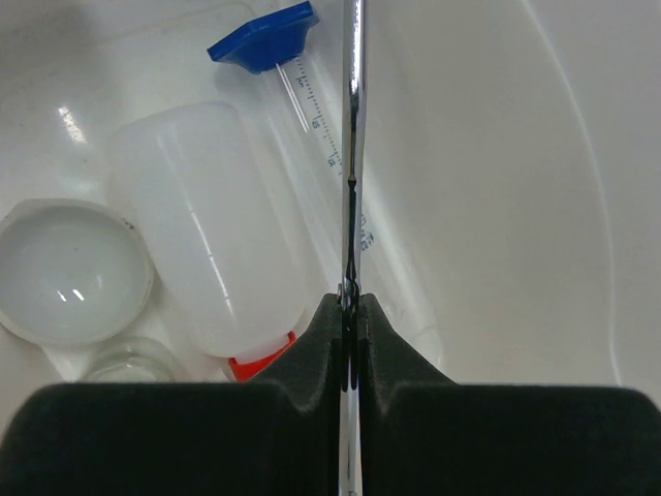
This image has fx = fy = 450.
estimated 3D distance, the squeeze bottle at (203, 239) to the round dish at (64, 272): 0.063 m.
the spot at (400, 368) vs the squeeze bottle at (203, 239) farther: The squeeze bottle at (203, 239).
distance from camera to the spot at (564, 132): 0.137 m.
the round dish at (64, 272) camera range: 0.197 m.
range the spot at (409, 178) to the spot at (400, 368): 0.153 m.
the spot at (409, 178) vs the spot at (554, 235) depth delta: 0.062 m.
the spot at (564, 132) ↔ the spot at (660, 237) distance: 0.042 m.
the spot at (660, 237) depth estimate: 0.126 m.
